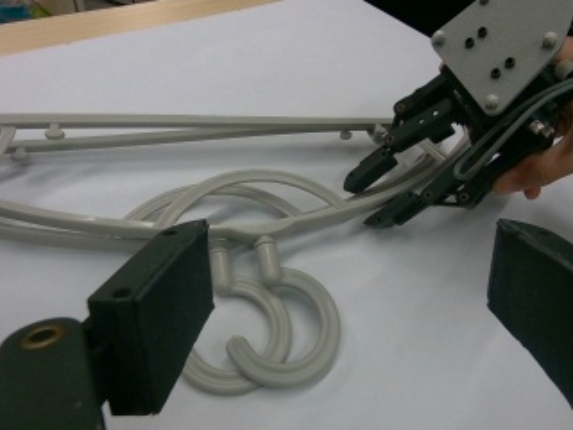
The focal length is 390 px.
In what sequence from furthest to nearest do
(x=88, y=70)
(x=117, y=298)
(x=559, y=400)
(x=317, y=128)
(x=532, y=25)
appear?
(x=88, y=70)
(x=317, y=128)
(x=559, y=400)
(x=532, y=25)
(x=117, y=298)

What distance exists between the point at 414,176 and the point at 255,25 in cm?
28.6

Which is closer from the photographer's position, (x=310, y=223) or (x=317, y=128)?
(x=310, y=223)

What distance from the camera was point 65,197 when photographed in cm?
25.8

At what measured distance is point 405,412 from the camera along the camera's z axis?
19.8 centimetres

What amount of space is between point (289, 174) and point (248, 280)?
86 mm

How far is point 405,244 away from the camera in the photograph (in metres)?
0.27

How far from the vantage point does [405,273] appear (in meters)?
0.26

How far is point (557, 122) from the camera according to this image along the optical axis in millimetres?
220

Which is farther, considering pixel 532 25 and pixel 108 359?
pixel 532 25

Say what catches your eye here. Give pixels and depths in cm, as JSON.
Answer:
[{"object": "hooks", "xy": [287, 330], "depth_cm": 21.6}]

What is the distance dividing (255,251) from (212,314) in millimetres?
45

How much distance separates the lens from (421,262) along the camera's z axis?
0.27 meters

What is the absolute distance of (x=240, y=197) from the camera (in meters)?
0.28

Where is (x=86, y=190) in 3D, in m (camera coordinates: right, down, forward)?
(-0.129, -0.016, 0.264)

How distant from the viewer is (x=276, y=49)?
1.407 ft

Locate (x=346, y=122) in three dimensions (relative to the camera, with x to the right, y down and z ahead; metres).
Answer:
(0.049, -0.075, 0.315)

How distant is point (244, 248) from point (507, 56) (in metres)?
0.18
